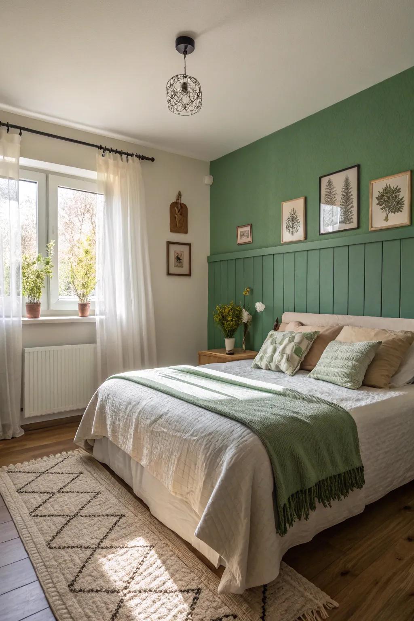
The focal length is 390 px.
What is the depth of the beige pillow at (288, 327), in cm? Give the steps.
Edges: (279, 326), (302, 326)
True size ≈ 19.8 cm
Size in pixels = 302 - 279 = 23 px
Distance from the camera = focal length × true size / size in pixels = 390 × 19.8 / 23 = 335.7 cm
